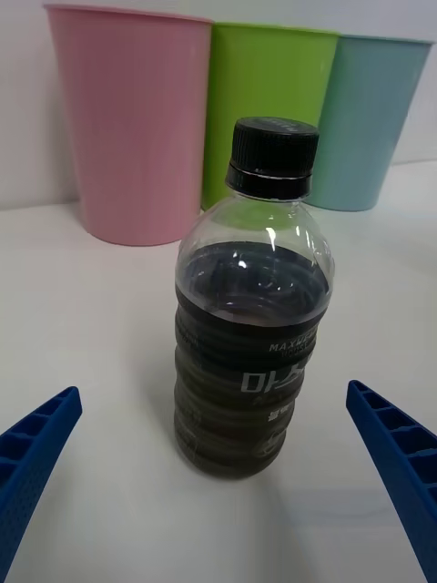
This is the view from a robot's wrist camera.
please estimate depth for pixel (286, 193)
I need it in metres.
0.124
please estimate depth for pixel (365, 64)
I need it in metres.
0.437
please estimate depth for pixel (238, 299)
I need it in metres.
0.134
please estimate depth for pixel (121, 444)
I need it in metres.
0.213
